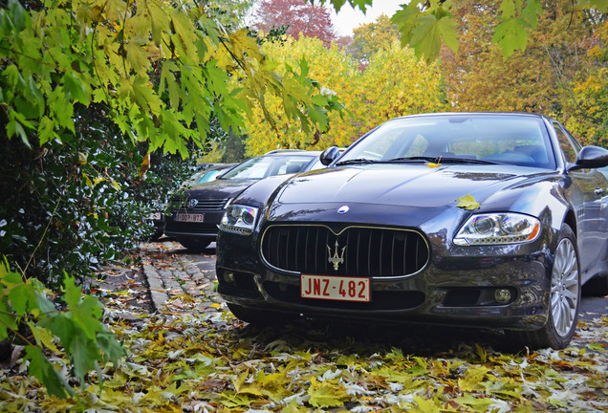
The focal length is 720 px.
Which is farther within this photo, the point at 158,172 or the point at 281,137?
the point at 158,172

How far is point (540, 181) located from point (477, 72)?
29.8m

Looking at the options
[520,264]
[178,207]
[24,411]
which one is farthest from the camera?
[178,207]

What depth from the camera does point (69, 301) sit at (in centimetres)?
198

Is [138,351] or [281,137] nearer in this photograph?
[281,137]

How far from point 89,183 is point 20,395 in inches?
76.6

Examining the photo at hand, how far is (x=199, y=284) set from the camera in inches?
306

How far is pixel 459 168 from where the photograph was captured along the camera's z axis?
514 centimetres

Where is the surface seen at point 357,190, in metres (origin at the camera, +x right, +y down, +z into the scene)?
(0.35, -0.10, 4.75)

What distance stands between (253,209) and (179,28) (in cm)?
235

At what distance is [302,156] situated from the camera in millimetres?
11945

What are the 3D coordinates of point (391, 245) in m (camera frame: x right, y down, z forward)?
(0.53, 0.23, 4.32)

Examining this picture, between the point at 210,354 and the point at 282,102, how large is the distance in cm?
202

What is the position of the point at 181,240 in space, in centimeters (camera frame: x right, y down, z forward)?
(-193, 53, 1133)

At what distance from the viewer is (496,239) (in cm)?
420

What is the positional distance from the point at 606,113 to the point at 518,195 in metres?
25.4

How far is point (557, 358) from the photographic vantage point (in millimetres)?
4422

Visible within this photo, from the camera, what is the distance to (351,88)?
38406mm

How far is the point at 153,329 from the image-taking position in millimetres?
5336

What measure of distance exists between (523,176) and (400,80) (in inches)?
1398

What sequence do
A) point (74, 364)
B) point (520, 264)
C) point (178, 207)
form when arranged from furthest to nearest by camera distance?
1. point (178, 207)
2. point (520, 264)
3. point (74, 364)

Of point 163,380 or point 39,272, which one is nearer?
point 163,380

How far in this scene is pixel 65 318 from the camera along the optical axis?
6.29 feet
